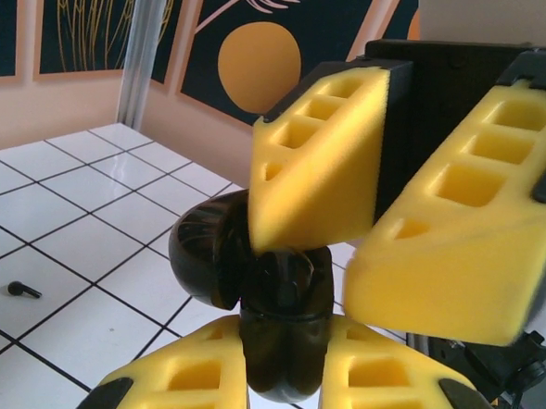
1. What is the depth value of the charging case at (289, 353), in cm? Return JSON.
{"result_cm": 7.4}
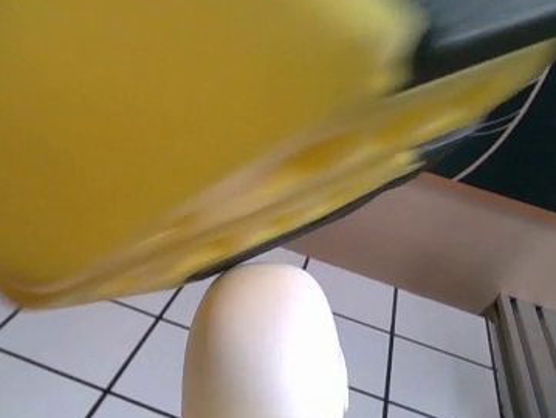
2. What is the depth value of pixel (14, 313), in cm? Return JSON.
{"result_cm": 46.5}
